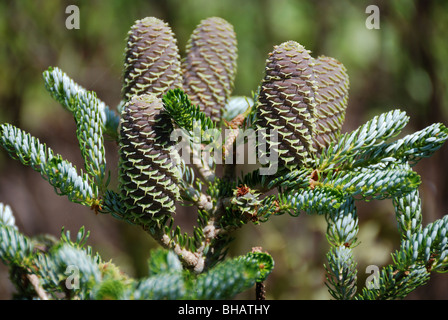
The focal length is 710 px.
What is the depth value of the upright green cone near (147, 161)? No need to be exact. 32 centimeters
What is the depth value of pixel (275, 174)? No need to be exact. 34 centimeters
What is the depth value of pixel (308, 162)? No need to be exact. 34 centimeters
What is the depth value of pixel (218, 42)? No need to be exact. 37 centimeters
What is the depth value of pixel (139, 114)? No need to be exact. 32 centimeters
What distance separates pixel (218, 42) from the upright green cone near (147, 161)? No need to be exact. 9 centimeters
